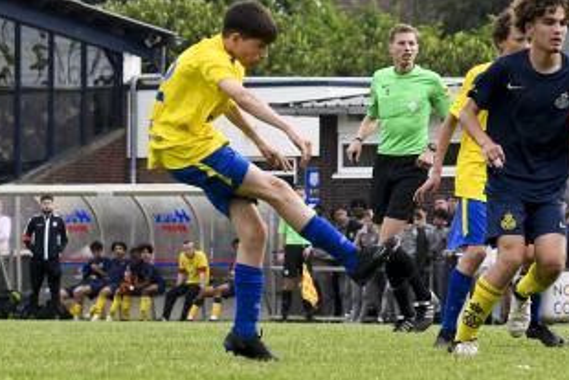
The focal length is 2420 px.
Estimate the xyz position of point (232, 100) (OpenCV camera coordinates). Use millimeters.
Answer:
(-283, -487, 13123)

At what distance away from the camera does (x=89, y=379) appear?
11325 millimetres

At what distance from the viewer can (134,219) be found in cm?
4220

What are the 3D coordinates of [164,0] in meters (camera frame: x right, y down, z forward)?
(-3.62, -5.69, 73.11)

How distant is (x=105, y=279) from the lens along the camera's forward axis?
38529mm

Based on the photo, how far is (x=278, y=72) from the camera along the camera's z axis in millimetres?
74739

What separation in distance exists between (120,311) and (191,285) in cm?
139

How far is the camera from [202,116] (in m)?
13.3

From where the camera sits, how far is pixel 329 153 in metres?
49.2

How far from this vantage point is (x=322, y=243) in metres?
12.9

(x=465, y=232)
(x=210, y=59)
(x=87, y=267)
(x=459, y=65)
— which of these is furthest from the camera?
(x=459, y=65)

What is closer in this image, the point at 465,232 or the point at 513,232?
the point at 513,232

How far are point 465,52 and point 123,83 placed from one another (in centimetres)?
1779

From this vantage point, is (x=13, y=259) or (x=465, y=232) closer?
(x=465, y=232)

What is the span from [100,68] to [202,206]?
16382mm

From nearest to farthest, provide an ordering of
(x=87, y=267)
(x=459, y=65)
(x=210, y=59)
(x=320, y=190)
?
(x=210, y=59) < (x=87, y=267) < (x=320, y=190) < (x=459, y=65)

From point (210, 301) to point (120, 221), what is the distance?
281cm

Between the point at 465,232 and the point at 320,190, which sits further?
the point at 320,190

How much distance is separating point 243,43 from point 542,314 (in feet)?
12.4

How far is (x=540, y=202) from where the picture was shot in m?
13.8

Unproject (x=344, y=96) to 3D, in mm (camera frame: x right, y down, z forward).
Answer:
(1269, -1991, 51428)

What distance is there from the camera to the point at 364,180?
162 ft

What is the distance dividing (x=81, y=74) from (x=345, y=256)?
1736 inches
